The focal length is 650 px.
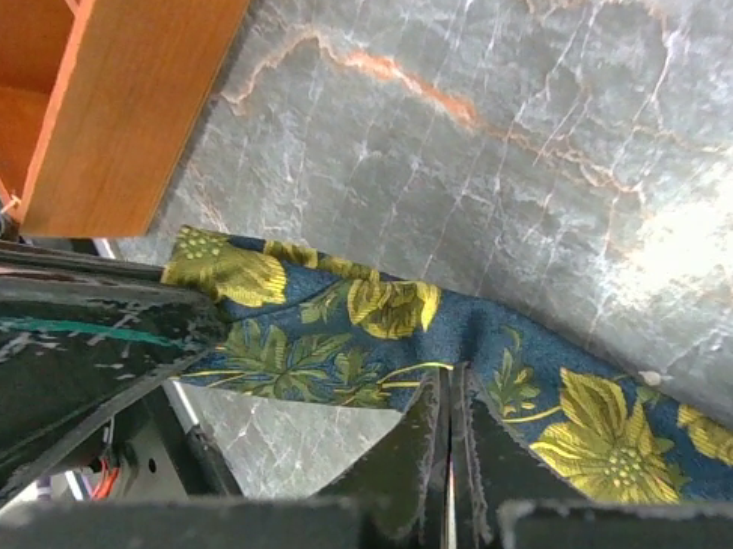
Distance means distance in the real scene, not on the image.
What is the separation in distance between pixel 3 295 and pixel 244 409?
0.454ft

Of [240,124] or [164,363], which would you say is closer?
[164,363]

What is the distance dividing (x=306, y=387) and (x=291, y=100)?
0.107m

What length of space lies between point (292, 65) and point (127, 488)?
194 millimetres

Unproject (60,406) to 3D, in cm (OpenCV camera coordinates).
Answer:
(-6.0, 2.7, 13.8)

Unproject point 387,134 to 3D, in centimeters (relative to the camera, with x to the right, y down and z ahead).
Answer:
(0.7, -4.1, 19.5)

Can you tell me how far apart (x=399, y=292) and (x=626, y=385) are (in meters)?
0.058

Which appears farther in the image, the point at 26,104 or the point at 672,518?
the point at 26,104

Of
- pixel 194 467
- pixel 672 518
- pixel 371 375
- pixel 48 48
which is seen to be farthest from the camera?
pixel 48 48

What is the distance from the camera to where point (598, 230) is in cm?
15.0

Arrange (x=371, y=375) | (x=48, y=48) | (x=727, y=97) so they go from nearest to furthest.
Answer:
(x=727, y=97)
(x=371, y=375)
(x=48, y=48)

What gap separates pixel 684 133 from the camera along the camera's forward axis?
0.135 meters

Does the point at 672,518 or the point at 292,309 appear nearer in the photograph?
the point at 672,518

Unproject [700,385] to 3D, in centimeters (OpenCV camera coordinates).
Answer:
(7.4, 2.4, 13.4)

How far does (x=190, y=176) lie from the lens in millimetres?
268

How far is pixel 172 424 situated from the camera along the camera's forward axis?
0.281 metres

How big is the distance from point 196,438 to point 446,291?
0.154 metres

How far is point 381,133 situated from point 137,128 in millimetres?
103

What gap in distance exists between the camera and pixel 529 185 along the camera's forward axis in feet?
0.534

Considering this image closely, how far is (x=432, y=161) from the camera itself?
18.4cm

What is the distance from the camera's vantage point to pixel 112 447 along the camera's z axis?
0.294m

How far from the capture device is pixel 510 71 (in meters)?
0.165

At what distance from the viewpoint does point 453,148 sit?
17.9 cm
